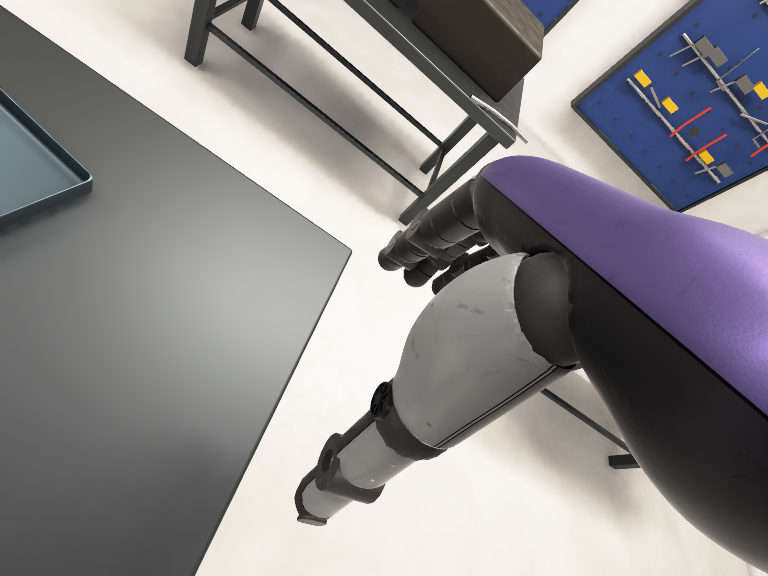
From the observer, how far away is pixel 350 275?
5.475ft

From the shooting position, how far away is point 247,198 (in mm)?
631

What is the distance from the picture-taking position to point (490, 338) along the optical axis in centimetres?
12.6

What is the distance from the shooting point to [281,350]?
21.89 inches

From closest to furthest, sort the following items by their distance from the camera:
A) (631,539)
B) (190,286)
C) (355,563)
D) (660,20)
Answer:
(190,286) < (355,563) < (631,539) < (660,20)

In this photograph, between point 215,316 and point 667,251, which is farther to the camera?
point 215,316

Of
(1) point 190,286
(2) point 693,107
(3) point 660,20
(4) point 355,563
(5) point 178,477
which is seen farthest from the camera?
(2) point 693,107

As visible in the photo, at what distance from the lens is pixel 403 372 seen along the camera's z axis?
0.16 meters

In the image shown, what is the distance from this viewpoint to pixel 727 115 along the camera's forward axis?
9.366 feet

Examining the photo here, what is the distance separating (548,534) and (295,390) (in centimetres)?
130.5

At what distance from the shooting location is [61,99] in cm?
53.1

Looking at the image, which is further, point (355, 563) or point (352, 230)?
point (352, 230)

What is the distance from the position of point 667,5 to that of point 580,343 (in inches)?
144.98

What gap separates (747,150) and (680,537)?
9.352 ft

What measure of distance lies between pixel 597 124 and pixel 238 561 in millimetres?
3660

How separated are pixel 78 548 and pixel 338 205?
1.57m

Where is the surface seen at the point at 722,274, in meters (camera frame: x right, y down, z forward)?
(0.073, -0.003, 0.083)

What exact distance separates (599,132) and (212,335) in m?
3.60

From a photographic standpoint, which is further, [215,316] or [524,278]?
[215,316]

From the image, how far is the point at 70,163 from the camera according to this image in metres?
0.49

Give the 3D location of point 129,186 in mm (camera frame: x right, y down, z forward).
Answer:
(-353, -141, 533)

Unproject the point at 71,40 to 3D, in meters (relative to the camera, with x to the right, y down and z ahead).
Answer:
(-1.143, -0.905, 1.405)

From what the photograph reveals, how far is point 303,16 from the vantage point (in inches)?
89.83
